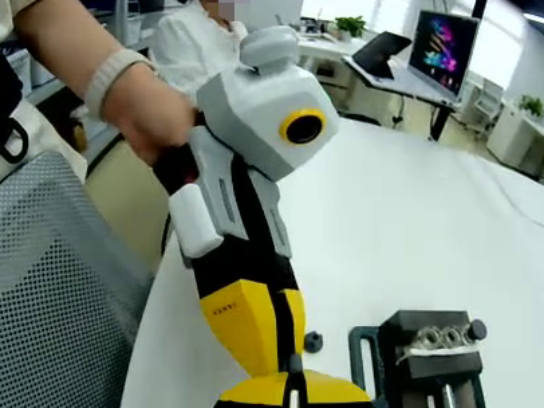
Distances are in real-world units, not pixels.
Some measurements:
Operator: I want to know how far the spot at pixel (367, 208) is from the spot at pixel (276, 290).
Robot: Close to 26.3 cm.
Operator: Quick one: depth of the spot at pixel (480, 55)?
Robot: Approximately 324.9 cm.
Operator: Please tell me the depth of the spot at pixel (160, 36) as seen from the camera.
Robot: Maybe 64.4 cm.
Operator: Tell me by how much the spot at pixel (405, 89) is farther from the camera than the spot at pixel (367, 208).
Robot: 23.1 cm.
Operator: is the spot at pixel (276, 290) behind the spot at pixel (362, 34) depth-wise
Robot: no
